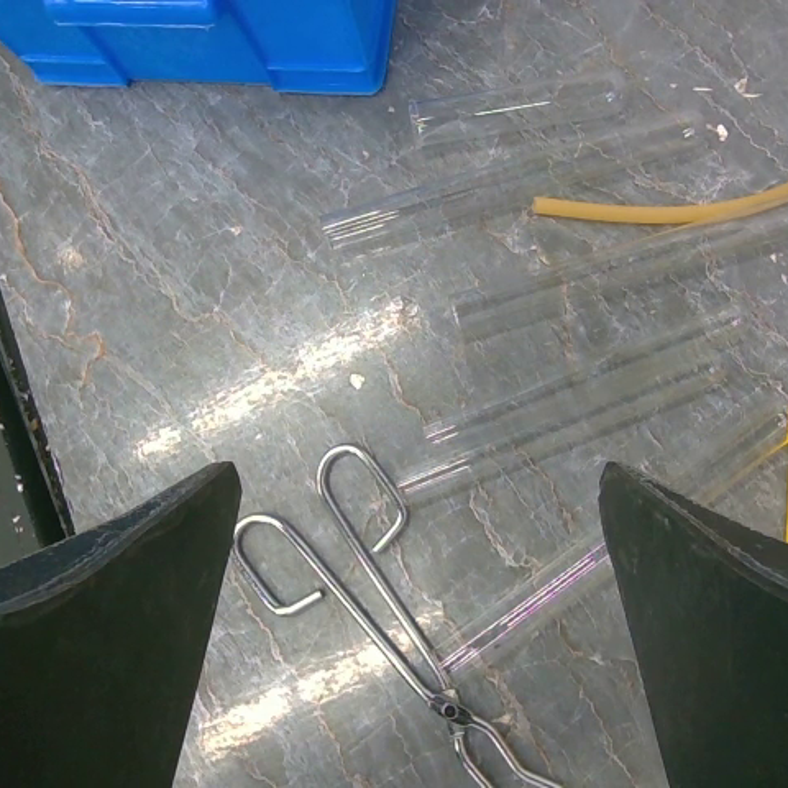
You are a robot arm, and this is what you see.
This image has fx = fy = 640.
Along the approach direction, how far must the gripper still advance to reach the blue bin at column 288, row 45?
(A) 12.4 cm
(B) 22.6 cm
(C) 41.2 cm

(B) 22.6 cm

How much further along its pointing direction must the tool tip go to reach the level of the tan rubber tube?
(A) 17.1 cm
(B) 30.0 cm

(A) 17.1 cm

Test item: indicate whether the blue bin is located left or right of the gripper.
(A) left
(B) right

(A) left

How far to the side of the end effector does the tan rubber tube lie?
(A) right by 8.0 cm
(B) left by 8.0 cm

(A) right by 8.0 cm

